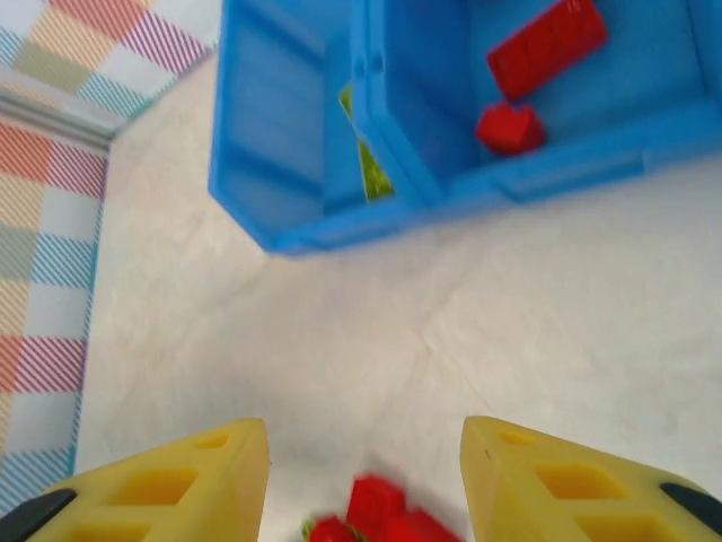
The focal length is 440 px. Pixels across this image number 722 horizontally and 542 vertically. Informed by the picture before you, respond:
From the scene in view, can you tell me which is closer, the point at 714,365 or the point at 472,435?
the point at 472,435

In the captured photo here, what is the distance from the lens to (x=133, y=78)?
692 millimetres

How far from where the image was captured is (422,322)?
0.321 m

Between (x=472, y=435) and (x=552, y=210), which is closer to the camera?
(x=472, y=435)

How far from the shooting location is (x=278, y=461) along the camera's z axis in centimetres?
39.1

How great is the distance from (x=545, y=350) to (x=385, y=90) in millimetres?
175

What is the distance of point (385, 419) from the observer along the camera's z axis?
0.327 metres

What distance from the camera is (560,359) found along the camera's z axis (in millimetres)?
257

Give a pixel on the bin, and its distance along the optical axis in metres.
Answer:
(271, 169), 0.364 metres

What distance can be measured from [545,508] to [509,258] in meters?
0.245

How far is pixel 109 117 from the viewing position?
2.586 feet

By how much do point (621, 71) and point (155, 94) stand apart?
27.54 inches

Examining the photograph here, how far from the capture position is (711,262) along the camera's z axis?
0.220 metres

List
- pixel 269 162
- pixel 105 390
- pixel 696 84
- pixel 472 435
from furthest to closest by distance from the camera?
pixel 105 390 → pixel 269 162 → pixel 696 84 → pixel 472 435

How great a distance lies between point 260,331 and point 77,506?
1.252 feet

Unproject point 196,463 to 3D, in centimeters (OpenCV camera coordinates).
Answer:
(-2.6, 3.1, 7.1)

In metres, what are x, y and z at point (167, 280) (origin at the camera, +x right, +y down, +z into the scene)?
(-0.244, 0.010, 0.574)

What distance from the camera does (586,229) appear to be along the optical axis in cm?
26.0
